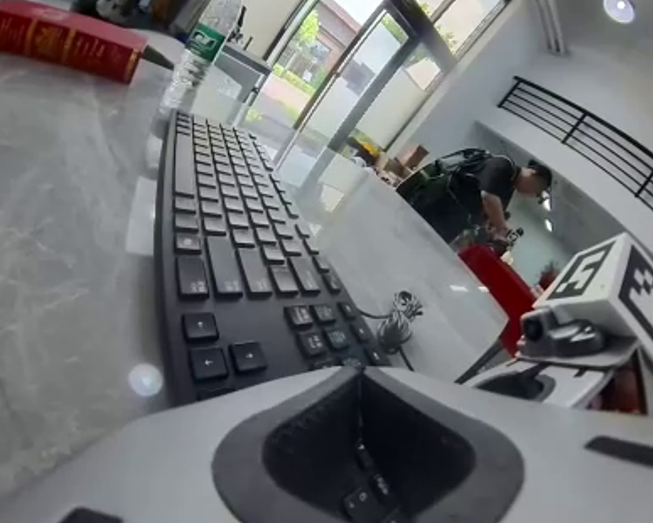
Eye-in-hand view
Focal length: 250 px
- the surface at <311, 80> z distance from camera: 302.7 centimeters
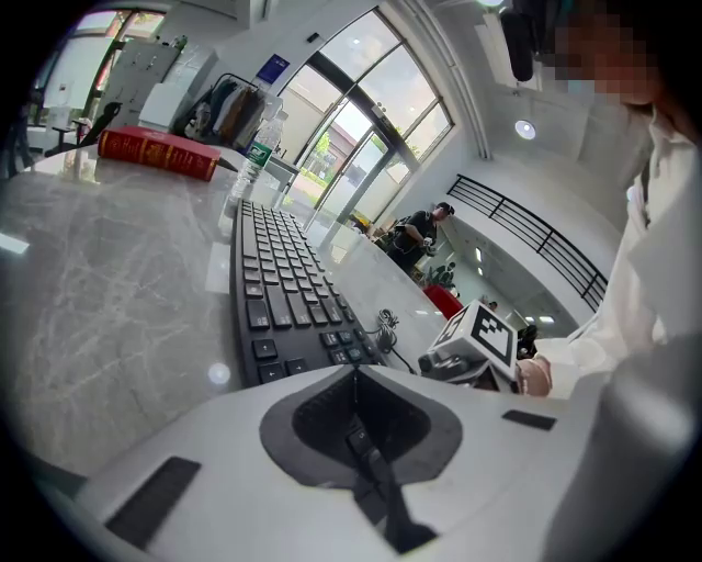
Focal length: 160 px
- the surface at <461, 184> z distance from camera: 411.8 centimeters
